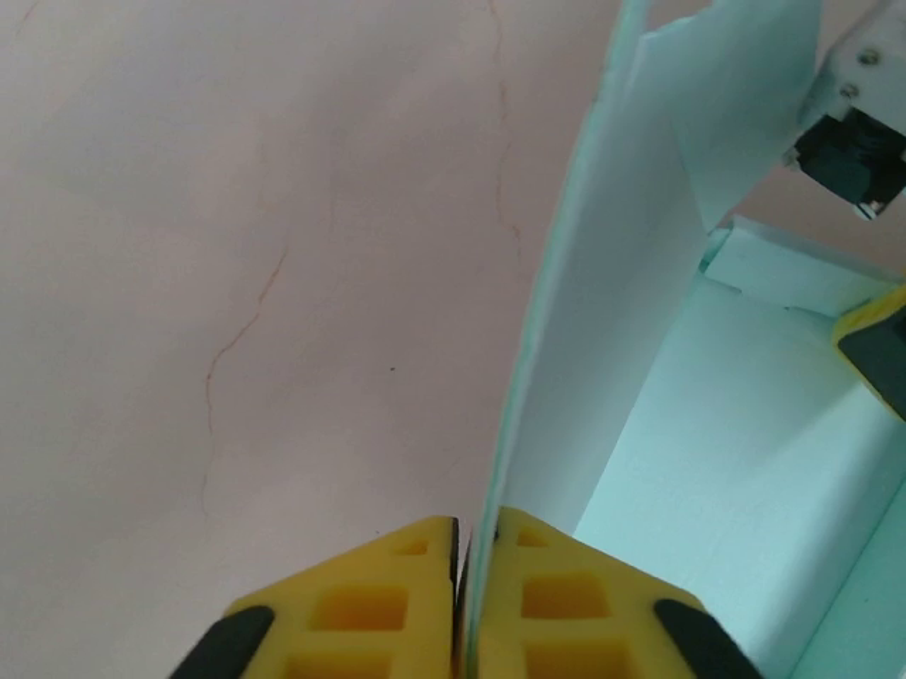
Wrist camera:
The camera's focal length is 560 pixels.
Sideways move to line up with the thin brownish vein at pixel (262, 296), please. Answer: 9.2 cm left
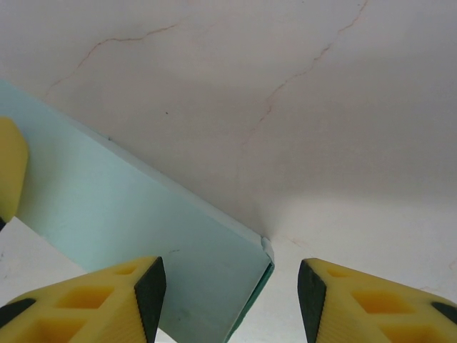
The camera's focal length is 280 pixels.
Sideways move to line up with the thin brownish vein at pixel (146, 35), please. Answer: 7.1 cm left
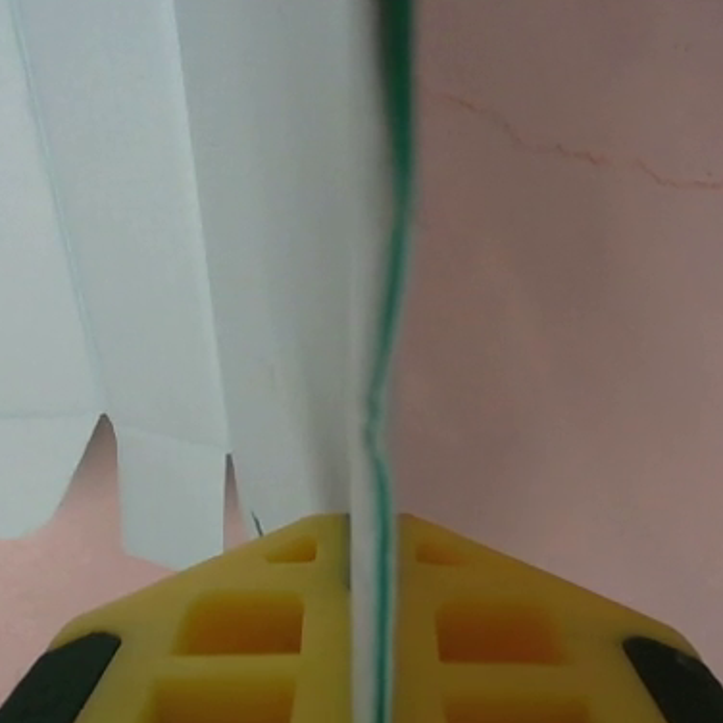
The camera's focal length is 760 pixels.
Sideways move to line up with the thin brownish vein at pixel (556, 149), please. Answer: 5.9 cm right
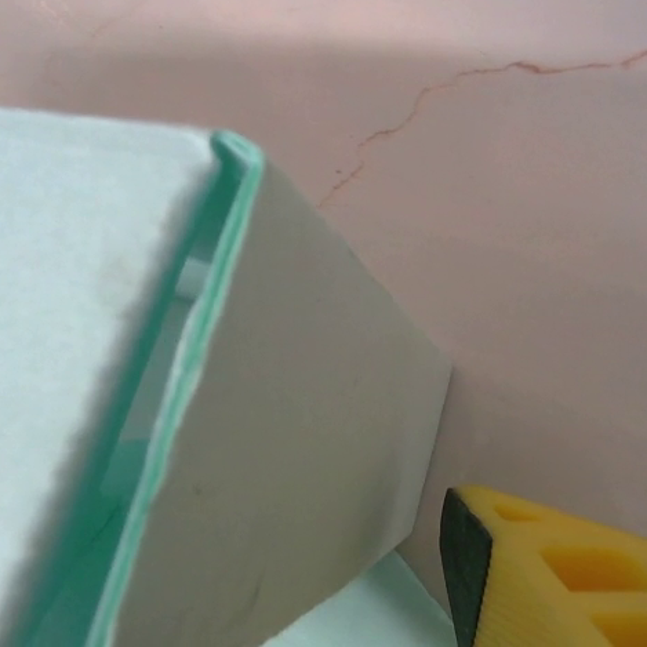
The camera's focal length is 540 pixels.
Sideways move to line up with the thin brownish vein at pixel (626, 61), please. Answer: 7.5 cm right
